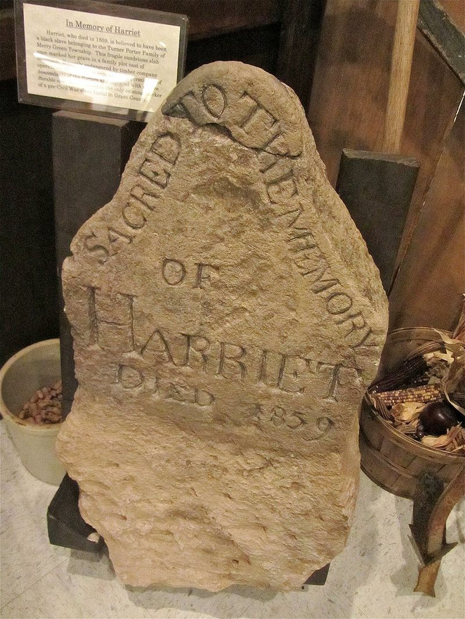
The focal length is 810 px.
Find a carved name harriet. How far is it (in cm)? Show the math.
Pixel: (204, 360)
Endpoints: (73, 328), (338, 400)
Size in the image = sqrt((338 - 73)^2 + (400 - 328)^2) = 275 px
Actual size: about 39.5 cm
Depth = focal length * actual size / size in the image = 810 * 39.5 / 275 = 116.3 cm
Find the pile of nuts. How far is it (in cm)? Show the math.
Pixel: (43, 406)
Endpoints: (25, 423), (61, 389)
Size in the image = sqrt((61 - 25)^2 + (423 - 389)^2) = 50 px
Actual size: about 9.9 cm
Depth = focal length * actual size / size in the image = 810 * 9.9 / 50 = 160.4 cm
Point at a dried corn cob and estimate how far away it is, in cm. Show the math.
Pixel: (411, 395)
Endpoints: (372, 394), (443, 392)
Size in the image = sqrt((443 - 372)^2 + (394 - 392)^2) = 71 px
Actual size: about 14.5 cm
Depth = focal length * actual size / size in the image = 810 * 14.5 / 71 = 165.4 cm
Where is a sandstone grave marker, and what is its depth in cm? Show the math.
Pixel: (221, 345)
Endpoints: (214, 590), (232, 63)
Size in the image = sqrt((232 - 214)^2 + (590 - 63)^2) = 527 px
Actual size: about 74.7 cm
Depth = focal length * actual size / size in the image = 810 * 74.7 / 527 = 114.8 cm
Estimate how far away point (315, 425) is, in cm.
118.8
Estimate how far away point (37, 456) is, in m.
1.554
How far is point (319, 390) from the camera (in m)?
1.152
